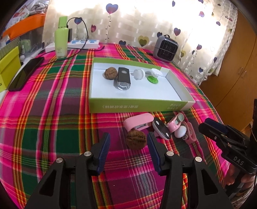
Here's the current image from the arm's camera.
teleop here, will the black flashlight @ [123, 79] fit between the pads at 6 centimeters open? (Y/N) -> Y
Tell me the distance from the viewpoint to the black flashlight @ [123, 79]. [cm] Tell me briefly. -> 20.0 centimeters, roughly.
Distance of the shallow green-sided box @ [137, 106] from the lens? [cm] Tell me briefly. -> Roughly 16.6 centimeters from the viewpoint.
